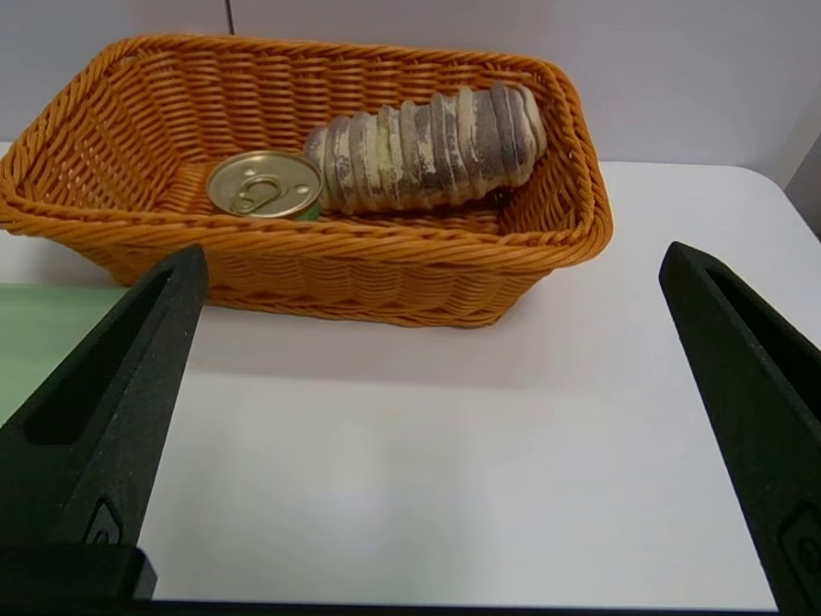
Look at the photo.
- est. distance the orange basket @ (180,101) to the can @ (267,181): 110 mm
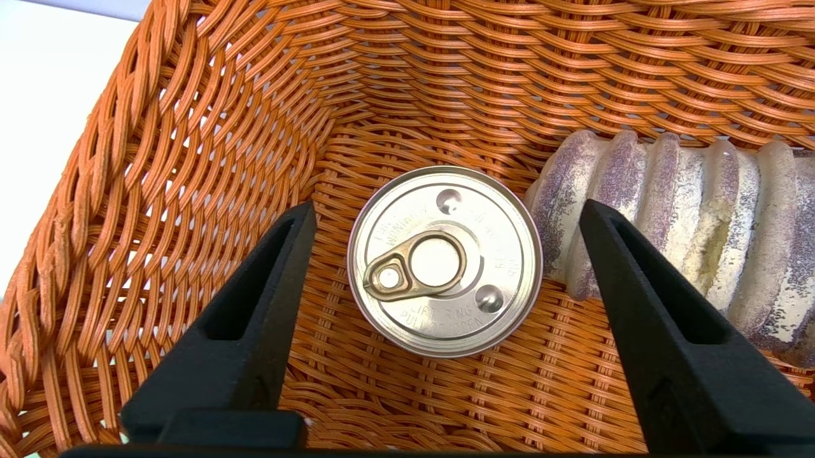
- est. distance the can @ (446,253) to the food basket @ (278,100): 91 mm
